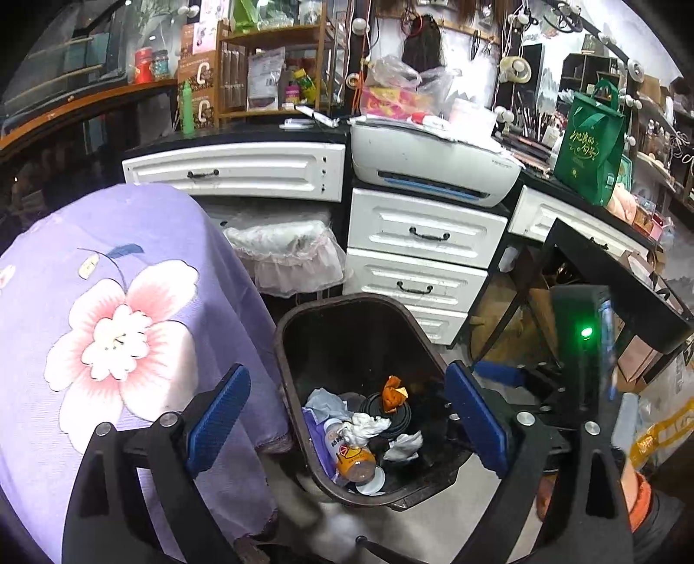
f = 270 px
> Answer this for the image: the white drawer cabinet at (423, 265) closer to the camera than the surface at (252, 509)?
no
> depth from camera for the pink flower at (122, 339)
No need to be exact. Tell me briefly.
129 millimeters from the camera.
> What distance separates the surface at (331, 444) from the camera? No need to be exact. Answer in a sentence.
The camera is 393 millimeters from the surface at (331, 444).
> Which is farther from the spot the photo was taken from, the surface at (141, 220) or the surface at (448, 127)? Answer in a sentence.
The surface at (448, 127) is more distant.
> Which object has the greater depth, the surface at (505, 274) or the surface at (354, 154)? Answer in a sentence.
That would be the surface at (505, 274).
> What distance separates the surface at (230, 289) from the camera? No need to be exact. Tell me briefly.
Approximately 356 millimeters.
